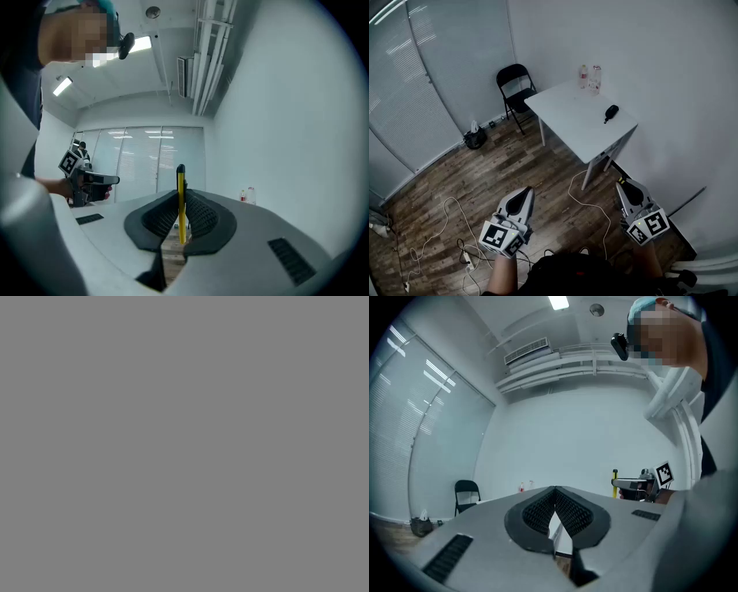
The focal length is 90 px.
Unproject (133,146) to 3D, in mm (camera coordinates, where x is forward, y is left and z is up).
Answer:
(2086, 1299, -8)

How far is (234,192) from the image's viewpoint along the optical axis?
43.49 inches

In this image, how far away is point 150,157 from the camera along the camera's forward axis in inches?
79.56

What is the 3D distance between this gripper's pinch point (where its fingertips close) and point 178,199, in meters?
0.01

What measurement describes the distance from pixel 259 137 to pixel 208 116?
180.0cm

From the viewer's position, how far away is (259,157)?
723 millimetres

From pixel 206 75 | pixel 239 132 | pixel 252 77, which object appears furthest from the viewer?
pixel 206 75

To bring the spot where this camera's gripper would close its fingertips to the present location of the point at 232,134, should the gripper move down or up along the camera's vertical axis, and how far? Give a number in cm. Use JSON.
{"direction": "up", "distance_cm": 25.2}

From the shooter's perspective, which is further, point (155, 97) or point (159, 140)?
point (155, 97)

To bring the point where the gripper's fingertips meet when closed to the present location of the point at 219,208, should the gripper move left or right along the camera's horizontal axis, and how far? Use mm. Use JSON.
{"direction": "right", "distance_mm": 38}

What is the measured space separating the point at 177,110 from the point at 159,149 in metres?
1.24

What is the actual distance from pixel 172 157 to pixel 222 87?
78.04 inches

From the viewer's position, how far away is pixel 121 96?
2593mm

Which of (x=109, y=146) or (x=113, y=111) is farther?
(x=113, y=111)

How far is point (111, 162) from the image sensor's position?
1950mm

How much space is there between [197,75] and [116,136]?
2.58 meters

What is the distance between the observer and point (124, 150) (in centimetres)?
205.1

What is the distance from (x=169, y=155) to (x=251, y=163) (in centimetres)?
163.8

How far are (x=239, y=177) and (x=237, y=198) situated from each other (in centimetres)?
27.8

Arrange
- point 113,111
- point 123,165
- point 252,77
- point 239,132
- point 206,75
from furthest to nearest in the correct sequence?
point 113,111, point 123,165, point 206,75, point 239,132, point 252,77

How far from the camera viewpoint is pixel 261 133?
2.344 feet

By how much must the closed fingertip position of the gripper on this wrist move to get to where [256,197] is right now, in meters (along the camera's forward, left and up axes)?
(0.570, -0.767, -0.474)

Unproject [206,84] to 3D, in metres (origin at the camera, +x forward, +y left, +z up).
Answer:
(1.454, -0.450, 1.203)

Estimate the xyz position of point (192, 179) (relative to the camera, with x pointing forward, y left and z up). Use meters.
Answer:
(1.876, -0.210, -0.731)

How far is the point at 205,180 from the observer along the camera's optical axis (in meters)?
1.85

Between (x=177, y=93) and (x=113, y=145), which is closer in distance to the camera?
(x=113, y=145)

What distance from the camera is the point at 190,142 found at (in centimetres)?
214.6
